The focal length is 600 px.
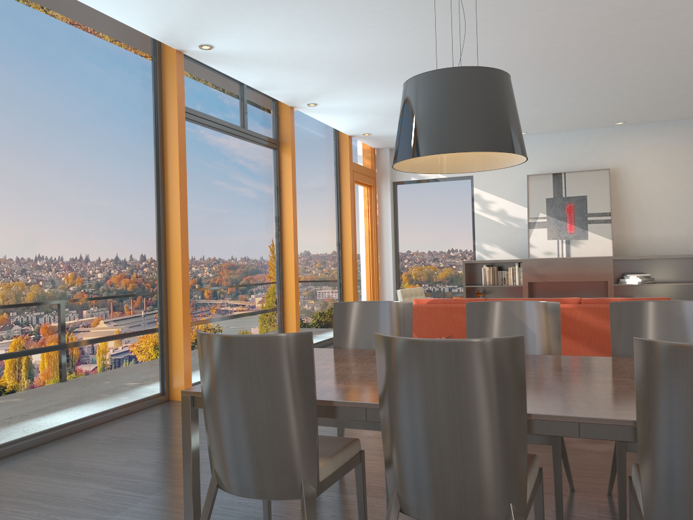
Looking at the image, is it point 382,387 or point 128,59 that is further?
point 128,59

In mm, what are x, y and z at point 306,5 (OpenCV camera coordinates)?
(-305, -1885, 4545)

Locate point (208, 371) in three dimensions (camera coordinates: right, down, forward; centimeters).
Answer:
(-48, 41, 210)

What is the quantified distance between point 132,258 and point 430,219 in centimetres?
621

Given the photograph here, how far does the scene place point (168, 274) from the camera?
17.8ft

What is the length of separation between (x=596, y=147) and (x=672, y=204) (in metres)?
1.38

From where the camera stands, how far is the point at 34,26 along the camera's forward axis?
4231mm

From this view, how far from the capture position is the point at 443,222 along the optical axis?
10227 mm

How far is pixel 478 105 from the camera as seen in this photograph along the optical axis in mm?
2309

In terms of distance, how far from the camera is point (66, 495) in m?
3.19

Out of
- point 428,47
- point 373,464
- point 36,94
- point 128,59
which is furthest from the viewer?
point 428,47

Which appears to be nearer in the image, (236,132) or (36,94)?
(36,94)

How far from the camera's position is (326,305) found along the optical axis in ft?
28.7

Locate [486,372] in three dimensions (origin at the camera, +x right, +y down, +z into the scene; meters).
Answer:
(0.41, 0.34, 1.74)

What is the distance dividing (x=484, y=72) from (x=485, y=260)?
23.3 feet

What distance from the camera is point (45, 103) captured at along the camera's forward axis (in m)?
4.30

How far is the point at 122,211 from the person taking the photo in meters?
4.97

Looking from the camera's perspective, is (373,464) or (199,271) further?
(199,271)

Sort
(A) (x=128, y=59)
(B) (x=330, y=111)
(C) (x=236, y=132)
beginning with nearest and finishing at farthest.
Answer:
(A) (x=128, y=59) → (C) (x=236, y=132) → (B) (x=330, y=111)

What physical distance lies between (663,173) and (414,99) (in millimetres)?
7890

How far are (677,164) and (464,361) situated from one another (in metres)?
8.60

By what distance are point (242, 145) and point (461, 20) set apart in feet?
9.46

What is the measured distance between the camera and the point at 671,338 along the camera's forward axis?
9.54 ft
